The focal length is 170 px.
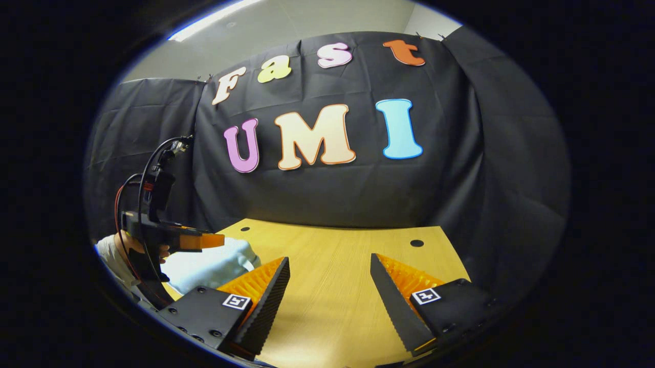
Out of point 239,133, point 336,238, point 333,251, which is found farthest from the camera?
point 239,133

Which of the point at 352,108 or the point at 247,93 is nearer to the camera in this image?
the point at 352,108

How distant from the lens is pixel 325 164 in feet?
2.356

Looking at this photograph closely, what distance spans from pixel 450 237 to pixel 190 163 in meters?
1.753

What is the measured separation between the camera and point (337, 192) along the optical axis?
0.731 m

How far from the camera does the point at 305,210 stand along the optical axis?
793mm

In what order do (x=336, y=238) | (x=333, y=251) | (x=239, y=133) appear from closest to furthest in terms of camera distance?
(x=333, y=251) < (x=336, y=238) < (x=239, y=133)

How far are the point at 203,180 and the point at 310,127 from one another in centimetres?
88.5

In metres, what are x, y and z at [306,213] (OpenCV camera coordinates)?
(-0.115, 0.145, 0.798)

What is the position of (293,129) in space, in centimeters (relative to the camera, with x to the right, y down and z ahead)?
(-16.9, -32.0, 72.2)

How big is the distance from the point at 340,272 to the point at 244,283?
44.4cm

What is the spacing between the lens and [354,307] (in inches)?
12.06

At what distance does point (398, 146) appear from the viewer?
2.072 feet

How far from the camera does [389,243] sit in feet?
1.927

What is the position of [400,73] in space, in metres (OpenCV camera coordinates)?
(0.353, -0.645, 0.561)

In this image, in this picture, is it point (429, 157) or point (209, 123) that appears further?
point (209, 123)

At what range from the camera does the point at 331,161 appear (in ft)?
2.328

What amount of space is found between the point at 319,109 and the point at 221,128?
26.10 inches

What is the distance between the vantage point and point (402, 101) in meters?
0.585

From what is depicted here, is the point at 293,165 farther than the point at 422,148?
Yes

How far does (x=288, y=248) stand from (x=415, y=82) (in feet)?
3.450

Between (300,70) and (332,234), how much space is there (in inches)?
38.91

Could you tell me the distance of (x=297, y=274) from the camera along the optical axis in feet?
1.508
